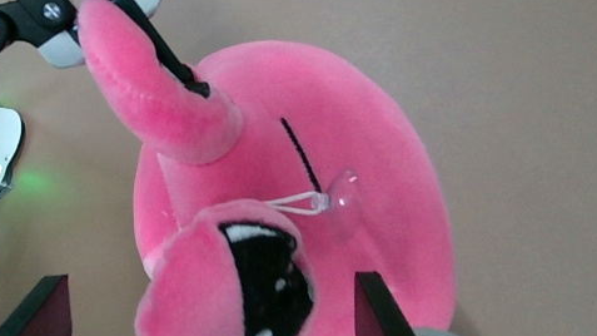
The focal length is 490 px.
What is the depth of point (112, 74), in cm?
17.1
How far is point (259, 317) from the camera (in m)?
0.17
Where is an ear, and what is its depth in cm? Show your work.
Position in the image: (193, 128)
Endpoints: (78, 33), (225, 152)
Size in the image = sqrt((225 - 78)^2 + (152 - 33)^2) = 189 px
Real size: about 7.3 cm
Distance = focal length * real size / size in the image = 490 * 7.3 / 189 = 18.9 cm
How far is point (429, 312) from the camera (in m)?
0.20
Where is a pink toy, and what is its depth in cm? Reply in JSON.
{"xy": [245, 306], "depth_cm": 16.4}
